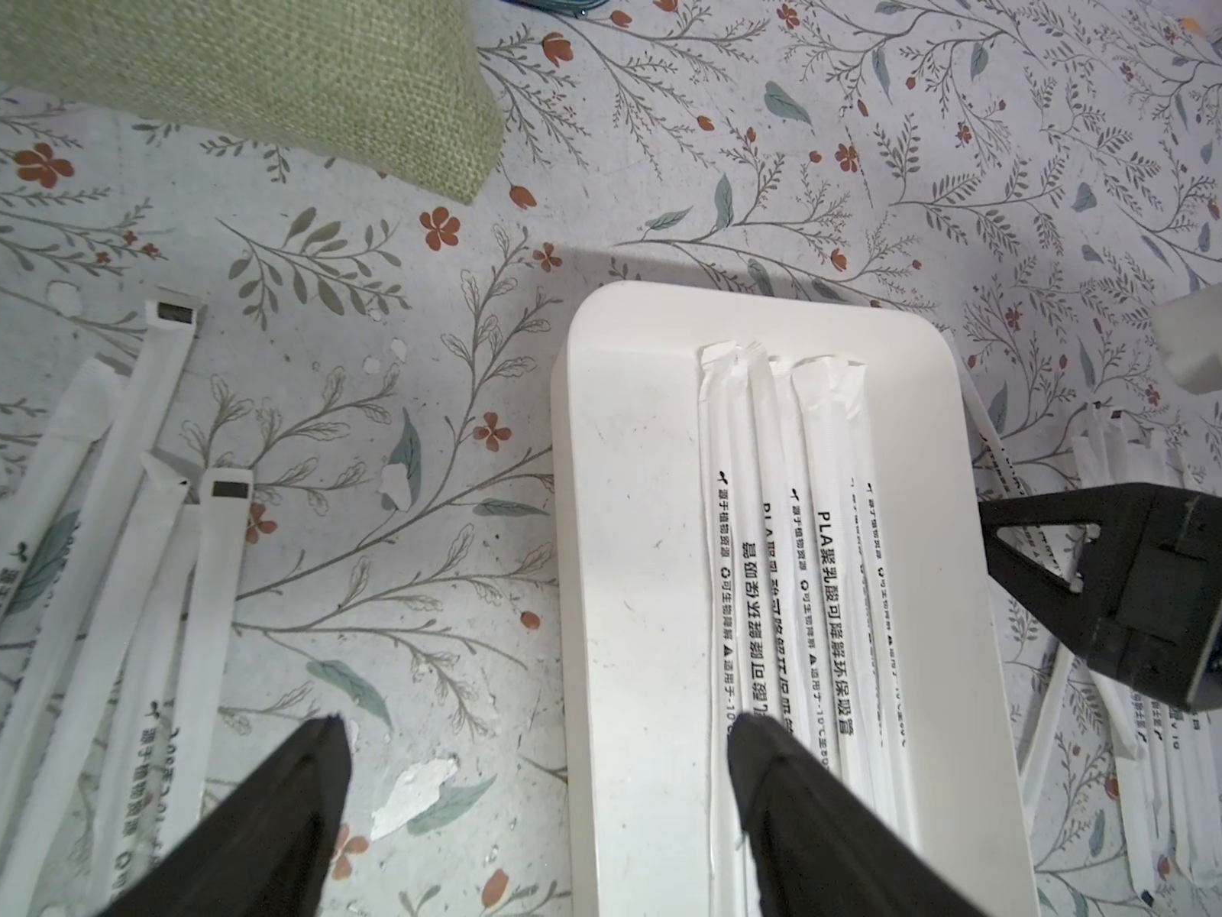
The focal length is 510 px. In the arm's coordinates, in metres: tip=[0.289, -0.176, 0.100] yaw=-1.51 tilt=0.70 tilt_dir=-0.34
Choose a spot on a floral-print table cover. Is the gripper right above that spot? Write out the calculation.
Floral-print table cover: at (993, 163)
Where the gripper would land: (471, 650)
Gap right in the picture ~ 0.328 m
Gap up in the picture ~ 0.260 m
Picture right, in the arm's axes = (cos(yaw), sin(yaw)) = (cos(-1.51), sin(-1.51)) = (0.061, -0.998)
Picture up, in the arm's axes = (-sin(yaw), cos(yaw)) = (0.998, 0.061)
Move = gap right * picture right + gap up * picture up = 0.328 * (0.061, -0.998) + 0.260 * (0.998, 0.061) = (0.279, -0.311) m
Target = tip + move = (0.289, -0.176) + (0.279, -0.311) = (0.568, -0.487) m
Distance to move = sqrt(0.279**2 + (-0.311)**2) = 0.418 m
Lined up (within 0.02 m)? 0.418 >= 0.02, so no
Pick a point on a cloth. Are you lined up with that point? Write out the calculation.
Cloth: at (356, 81)
Where the gripper would land: (471, 650)
Gap right in the picture ~ -0.044 m
Gap up in the picture ~ 0.140 m
Picture right, in the arm's axes = (cos(yaw), sin(yaw)) = (cos(-1.51), sin(-1.51)) = (0.061, -0.998)
Picture up, in the arm's axes = (-sin(yaw), cos(yaw)) = (0.998, 0.061)
Move = gap right * picture right + gap up * picture up = -0.044 * (0.061, -0.998) + 0.140 * (0.998, 0.061) = (0.137, 0.052) m
Target = tip + move = (0.289, -0.176) + (0.137, 0.052) = (0.426, -0.124) m
Distance to move = sqrt(0.137**2 + 0.052**2) = 0.147 m
Lined up (within 0.02 m)? 0.147 >= 0.02, so no
